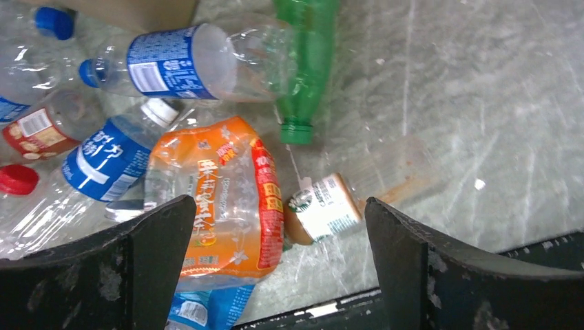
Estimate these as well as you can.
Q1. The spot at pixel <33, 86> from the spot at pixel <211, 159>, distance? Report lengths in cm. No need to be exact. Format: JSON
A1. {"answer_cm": 20}

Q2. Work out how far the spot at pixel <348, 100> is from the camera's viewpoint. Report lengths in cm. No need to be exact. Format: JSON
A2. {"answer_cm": 31}

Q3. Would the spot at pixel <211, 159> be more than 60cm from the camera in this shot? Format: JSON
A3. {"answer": false}

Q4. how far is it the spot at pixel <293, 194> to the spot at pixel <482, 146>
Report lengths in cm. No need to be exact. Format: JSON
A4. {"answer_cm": 20}

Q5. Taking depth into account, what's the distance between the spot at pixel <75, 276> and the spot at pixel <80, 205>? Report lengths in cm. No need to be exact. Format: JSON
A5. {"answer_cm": 28}

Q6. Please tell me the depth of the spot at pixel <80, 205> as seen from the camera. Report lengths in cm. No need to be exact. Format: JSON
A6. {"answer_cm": 30}

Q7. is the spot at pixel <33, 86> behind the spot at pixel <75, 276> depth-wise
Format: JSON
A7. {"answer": true}

